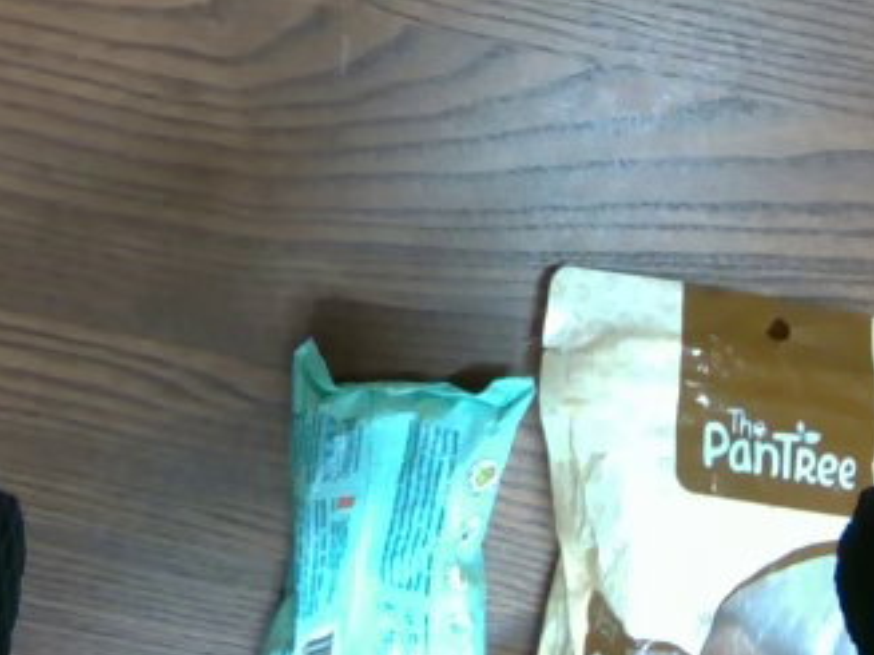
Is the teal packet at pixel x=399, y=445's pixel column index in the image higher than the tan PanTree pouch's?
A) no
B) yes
A)
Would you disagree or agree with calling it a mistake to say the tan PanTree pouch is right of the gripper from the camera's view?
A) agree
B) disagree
B)
